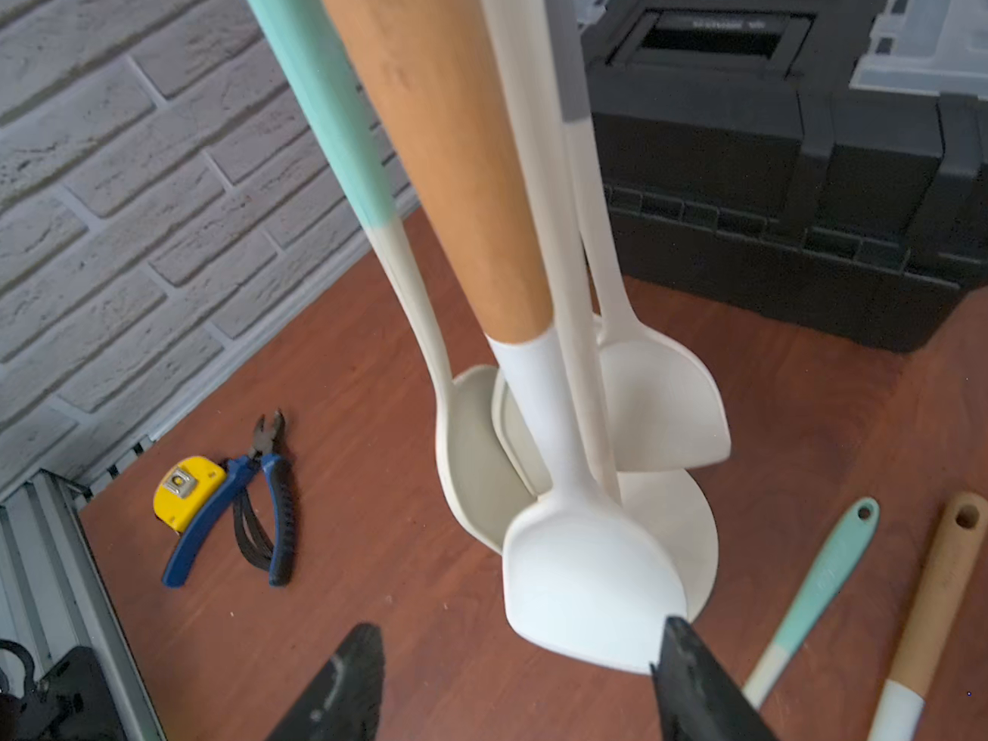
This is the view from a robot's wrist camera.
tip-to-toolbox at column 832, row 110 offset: right: 0.177 meters, up: 0.078 meters and forward: 0.264 meters
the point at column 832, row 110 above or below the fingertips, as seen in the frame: above
